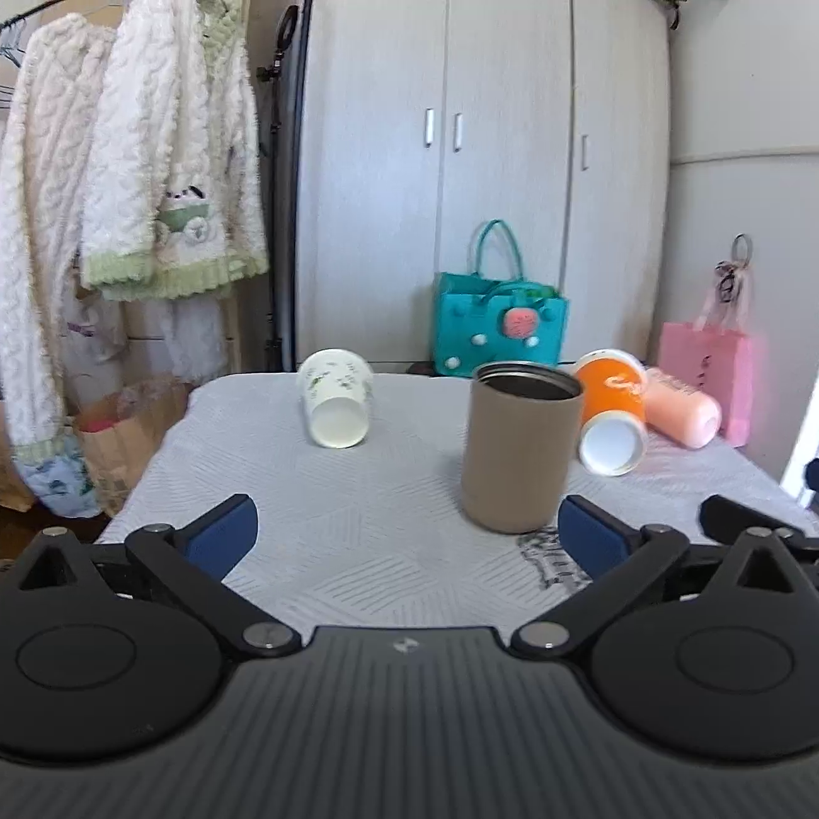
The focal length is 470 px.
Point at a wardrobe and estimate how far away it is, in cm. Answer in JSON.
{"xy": [447, 118], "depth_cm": 101.5}
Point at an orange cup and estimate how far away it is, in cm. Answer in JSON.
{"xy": [612, 439], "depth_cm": 38.3}
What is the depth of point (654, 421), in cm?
47.4
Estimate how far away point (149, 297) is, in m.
0.719
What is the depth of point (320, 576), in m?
0.262
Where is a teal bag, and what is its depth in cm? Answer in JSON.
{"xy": [486, 319], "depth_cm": 100.4}
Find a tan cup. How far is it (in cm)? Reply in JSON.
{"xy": [524, 407], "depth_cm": 27.5}
